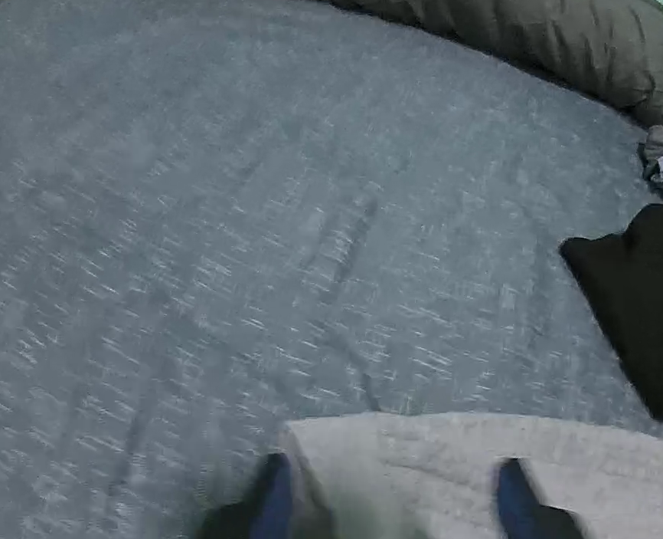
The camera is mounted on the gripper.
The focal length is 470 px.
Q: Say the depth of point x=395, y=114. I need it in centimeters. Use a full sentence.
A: Point x=395, y=114 is at a depth of 39.8 cm.
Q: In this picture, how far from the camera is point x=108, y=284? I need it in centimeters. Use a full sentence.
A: The camera is separated from point x=108, y=284 by 25.4 cm.
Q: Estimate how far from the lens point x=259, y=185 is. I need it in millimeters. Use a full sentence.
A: The distance between the lens and point x=259, y=185 is 320 mm.
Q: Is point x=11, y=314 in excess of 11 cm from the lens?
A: yes
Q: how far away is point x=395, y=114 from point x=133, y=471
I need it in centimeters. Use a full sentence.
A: Going straight from point x=133, y=471 to point x=395, y=114 covers 33.9 cm.
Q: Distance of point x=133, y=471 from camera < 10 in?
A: yes
